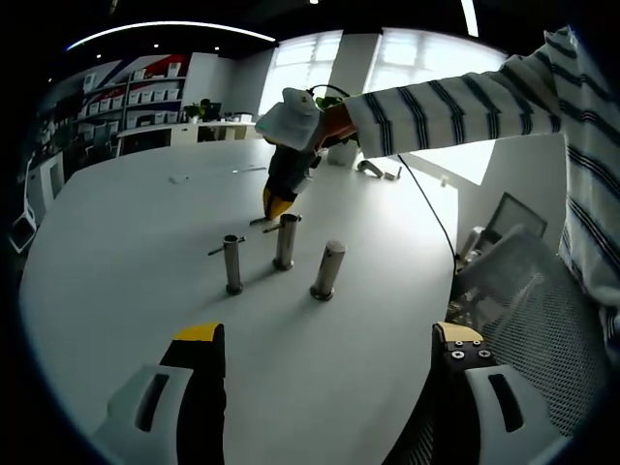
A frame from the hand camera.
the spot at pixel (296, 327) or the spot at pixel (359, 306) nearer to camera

spot at pixel (296, 327)

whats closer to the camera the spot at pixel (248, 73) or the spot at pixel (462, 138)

spot at pixel (462, 138)

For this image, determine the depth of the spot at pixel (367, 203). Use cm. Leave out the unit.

51.5

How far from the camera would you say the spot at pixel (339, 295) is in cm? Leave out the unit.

22.5

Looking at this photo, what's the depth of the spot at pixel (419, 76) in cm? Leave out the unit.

171.2

